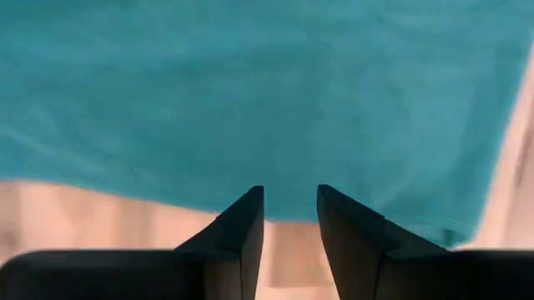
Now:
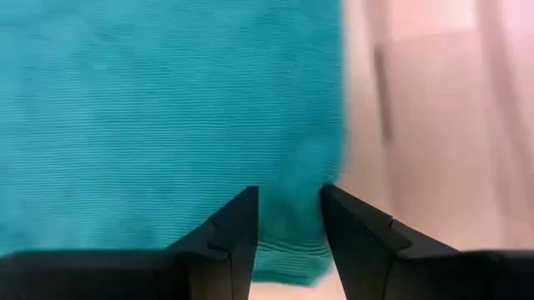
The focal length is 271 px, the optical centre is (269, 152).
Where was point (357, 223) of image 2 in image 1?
on the gripper
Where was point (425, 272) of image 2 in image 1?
on the gripper
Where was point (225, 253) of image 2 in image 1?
on the gripper
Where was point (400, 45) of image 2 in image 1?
out of view
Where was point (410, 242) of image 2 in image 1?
on the gripper
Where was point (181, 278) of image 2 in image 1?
on the gripper
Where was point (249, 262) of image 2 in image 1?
on the gripper
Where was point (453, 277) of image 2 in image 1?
on the gripper
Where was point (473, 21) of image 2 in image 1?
out of view
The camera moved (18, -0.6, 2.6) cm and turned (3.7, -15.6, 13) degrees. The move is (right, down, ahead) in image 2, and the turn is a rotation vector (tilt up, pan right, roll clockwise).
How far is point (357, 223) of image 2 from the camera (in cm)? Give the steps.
In image 1: it moves with the camera, so can't triangulate
Depth by eye ≈ 7.4 cm
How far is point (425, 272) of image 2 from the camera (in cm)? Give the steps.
In image 1: it moves with the camera, so can't triangulate
Depth by eye ≈ 4.9 cm
